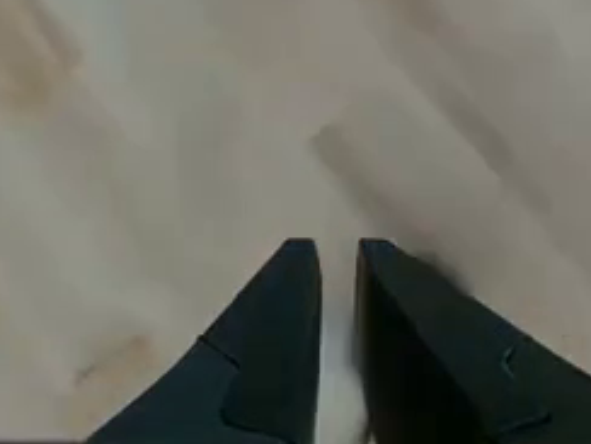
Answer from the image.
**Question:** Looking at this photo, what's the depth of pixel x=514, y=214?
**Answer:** 25.7 centimeters

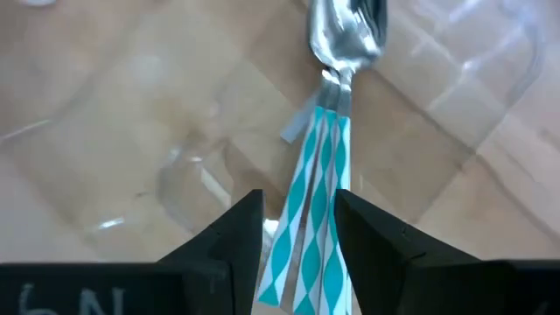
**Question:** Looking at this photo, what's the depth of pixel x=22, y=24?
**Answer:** 20.2 centimeters

